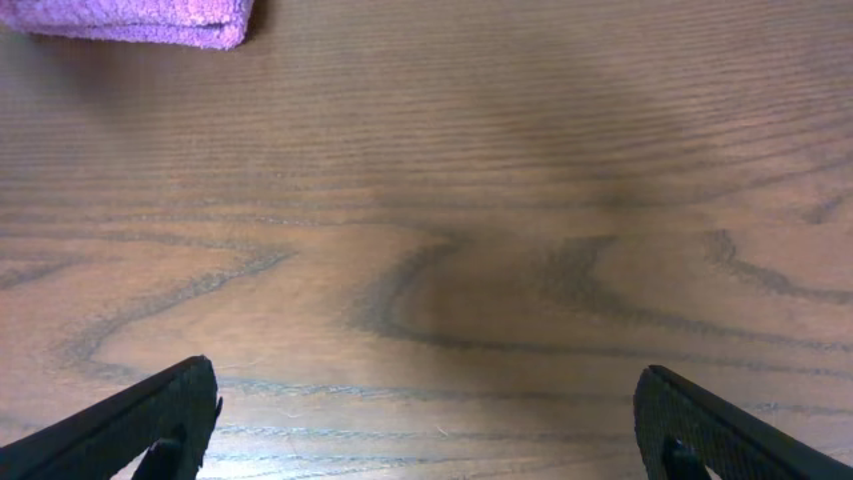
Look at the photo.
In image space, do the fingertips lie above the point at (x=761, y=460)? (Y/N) Y
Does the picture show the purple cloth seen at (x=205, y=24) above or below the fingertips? above
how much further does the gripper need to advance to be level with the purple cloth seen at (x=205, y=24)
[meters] 0.185 meters
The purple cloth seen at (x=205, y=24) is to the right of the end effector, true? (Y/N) N
